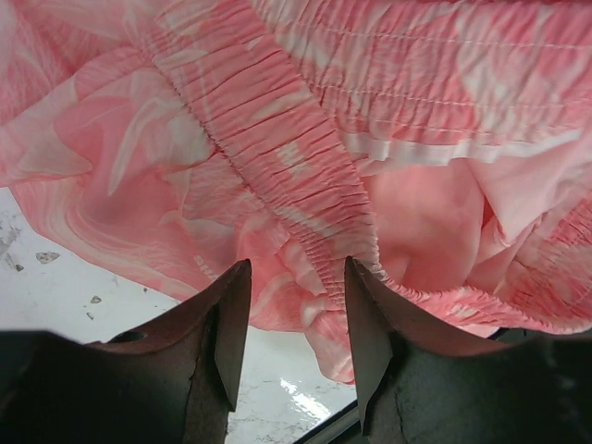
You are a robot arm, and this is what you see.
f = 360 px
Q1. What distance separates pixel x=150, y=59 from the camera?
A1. 13.1 centimeters, roughly.

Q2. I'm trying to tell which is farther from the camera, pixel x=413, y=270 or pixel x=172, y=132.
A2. The more distant is pixel x=413, y=270.

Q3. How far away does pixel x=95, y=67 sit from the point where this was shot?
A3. I'd estimate 13.2 centimeters.

